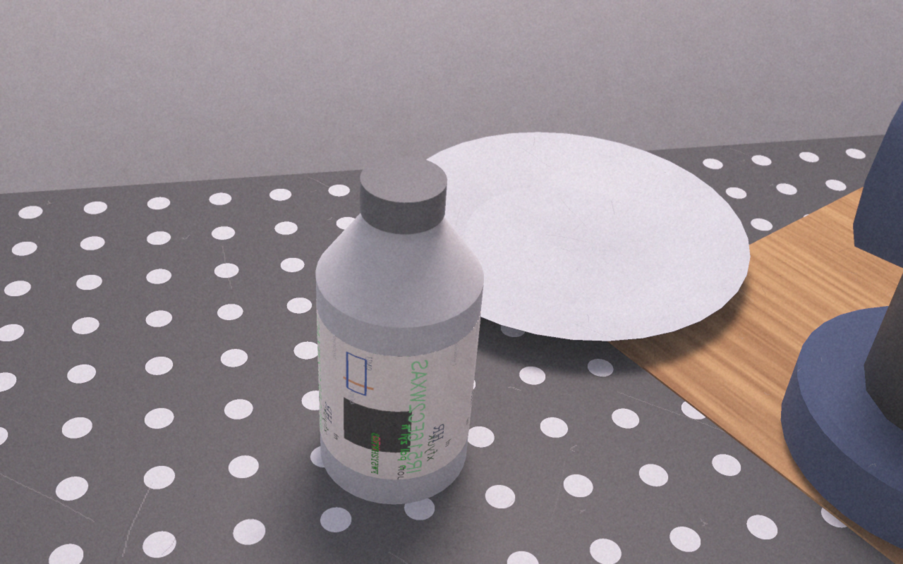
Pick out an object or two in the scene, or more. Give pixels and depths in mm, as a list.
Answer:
- plate [591, 235]: 553 mm

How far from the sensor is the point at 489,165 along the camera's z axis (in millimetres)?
591

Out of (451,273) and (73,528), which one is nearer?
(451,273)

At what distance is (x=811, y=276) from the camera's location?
21.38 inches

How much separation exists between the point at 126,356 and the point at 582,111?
1.965 ft

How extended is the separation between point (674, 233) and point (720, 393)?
0.119m

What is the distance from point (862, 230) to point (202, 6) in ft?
1.979

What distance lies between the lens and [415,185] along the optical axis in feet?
1.128

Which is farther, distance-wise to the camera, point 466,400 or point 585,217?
point 585,217

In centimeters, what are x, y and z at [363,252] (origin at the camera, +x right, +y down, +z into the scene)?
(-3.0, -1.0, 35.0)

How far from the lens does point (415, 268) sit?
0.347 m

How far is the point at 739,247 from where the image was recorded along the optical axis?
532 millimetres

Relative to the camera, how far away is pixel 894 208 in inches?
13.91

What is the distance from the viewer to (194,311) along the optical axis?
1.610 ft

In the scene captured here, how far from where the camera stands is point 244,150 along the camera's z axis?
35.60 inches

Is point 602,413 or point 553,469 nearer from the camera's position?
point 553,469

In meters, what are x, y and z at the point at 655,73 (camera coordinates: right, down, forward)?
(0.192, -0.196, 0.951)

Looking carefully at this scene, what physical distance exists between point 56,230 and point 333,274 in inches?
9.69
